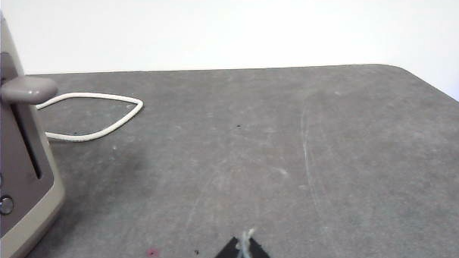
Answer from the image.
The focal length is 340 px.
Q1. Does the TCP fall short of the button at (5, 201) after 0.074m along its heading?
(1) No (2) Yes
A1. 2

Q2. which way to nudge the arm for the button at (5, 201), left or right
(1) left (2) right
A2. 1

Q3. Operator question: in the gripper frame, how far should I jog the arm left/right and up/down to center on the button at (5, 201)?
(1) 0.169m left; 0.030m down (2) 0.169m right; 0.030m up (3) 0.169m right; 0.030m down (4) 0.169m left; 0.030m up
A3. 1

